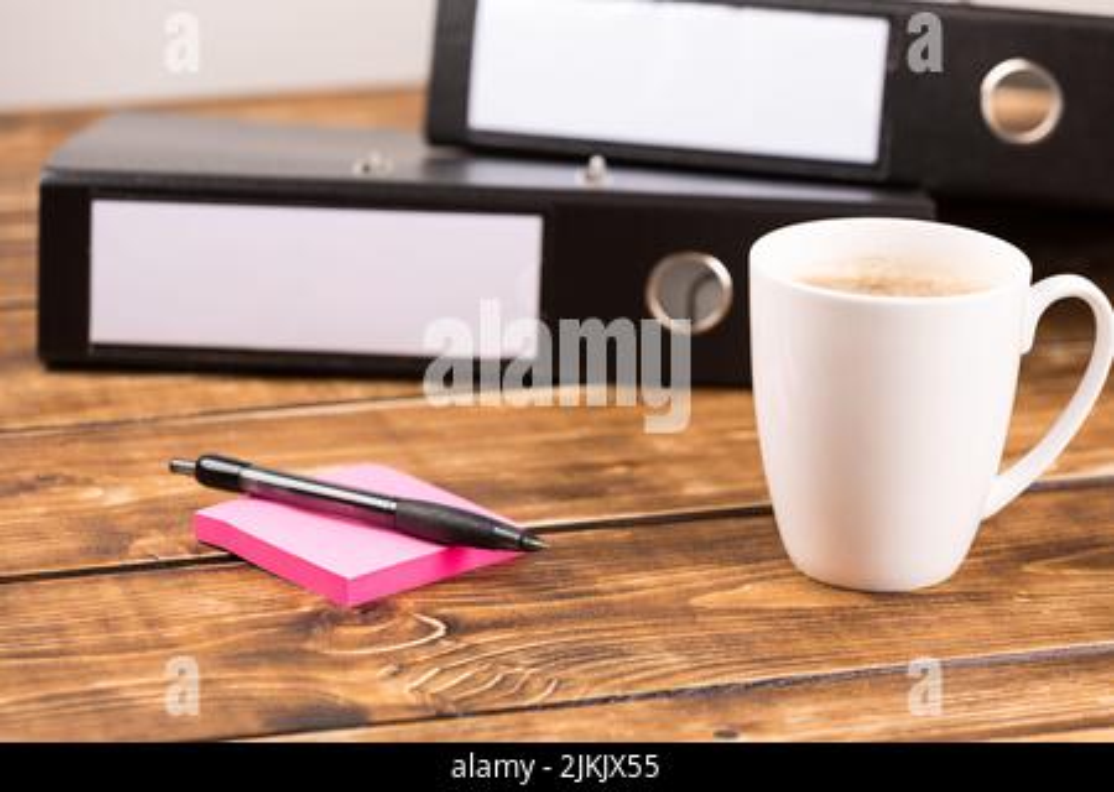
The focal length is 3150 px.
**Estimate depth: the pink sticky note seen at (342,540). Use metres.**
Approximately 1.014 metres.

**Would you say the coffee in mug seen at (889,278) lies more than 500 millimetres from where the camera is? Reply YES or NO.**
YES.

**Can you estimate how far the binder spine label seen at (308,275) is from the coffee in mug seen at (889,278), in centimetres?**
My estimate is 25.4 centimetres.

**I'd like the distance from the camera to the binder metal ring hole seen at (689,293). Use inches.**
The camera is 47.0 inches from the binder metal ring hole seen at (689,293).

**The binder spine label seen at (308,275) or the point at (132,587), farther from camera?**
Looks like the binder spine label seen at (308,275).

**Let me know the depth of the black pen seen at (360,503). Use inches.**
Maybe 40.3 inches.

